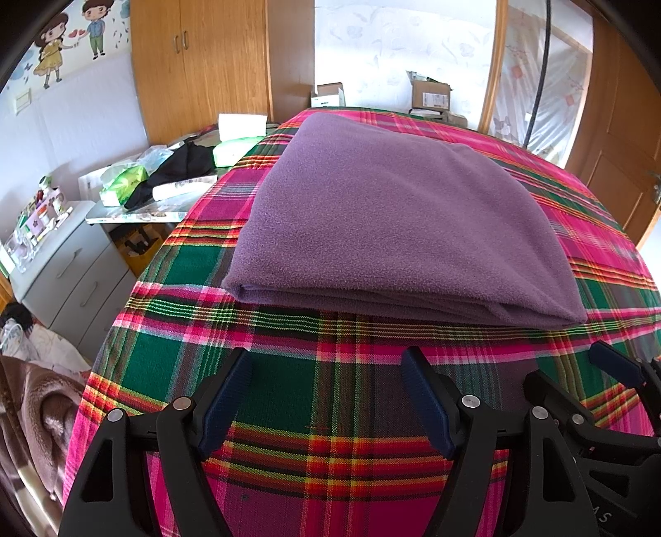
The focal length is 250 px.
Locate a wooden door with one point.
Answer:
(620, 136)

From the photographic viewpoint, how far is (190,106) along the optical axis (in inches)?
32.22

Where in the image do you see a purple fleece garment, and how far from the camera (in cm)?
(397,223), 12.0 cm

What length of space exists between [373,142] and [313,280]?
0.14 m

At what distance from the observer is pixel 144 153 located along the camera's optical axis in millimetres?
627

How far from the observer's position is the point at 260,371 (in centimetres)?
11.8

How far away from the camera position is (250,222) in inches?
4.80

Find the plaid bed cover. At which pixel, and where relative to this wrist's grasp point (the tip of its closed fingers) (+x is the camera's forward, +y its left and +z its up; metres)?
[314,397], offset (-0.020, 0.007, -0.018)

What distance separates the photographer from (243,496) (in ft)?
0.26

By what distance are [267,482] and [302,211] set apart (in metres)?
0.13

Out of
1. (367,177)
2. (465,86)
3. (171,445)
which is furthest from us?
(465,86)

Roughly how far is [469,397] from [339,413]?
58mm

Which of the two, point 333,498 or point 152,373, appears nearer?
point 333,498

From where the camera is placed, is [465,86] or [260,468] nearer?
[260,468]

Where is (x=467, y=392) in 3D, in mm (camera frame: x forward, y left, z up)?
(109, -71, -55)

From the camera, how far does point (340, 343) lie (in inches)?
5.06

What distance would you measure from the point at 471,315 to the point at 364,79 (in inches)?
57.22

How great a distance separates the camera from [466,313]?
12.2 centimetres

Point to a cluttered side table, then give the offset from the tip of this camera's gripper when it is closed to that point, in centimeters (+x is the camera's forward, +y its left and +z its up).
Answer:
(144,212), offset (30.0, 39.9, 18.9)

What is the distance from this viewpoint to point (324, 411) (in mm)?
106

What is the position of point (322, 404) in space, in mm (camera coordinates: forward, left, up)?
(108, 4, -55)
